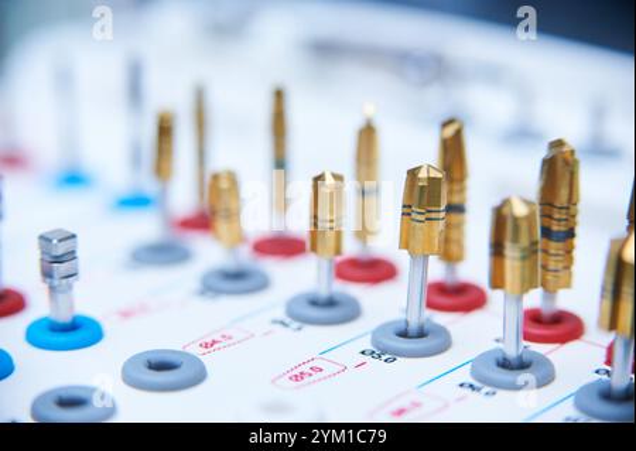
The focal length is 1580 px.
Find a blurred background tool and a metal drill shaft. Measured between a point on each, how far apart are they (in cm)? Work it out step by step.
Blurred background tool: pixel (279, 190), depth ≈ 23.4 cm
Metal drill shaft: pixel (557, 221), depth ≈ 19.4 cm
Difference in the image plane ≈ 3.5 cm
Depth difference = 23.4 - 19.4 = 4.0 cm
Distance = √(difference in the image plane² + depth difference²) = √(3.5² + 4.0²) = 5.3 cm
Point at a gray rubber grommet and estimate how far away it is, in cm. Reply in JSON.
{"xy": [163, 371], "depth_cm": 18.9}
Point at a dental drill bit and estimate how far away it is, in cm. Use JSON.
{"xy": [419, 250], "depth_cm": 18.8}
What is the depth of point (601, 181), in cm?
24.7
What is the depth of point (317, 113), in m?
0.30
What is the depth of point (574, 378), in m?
0.19
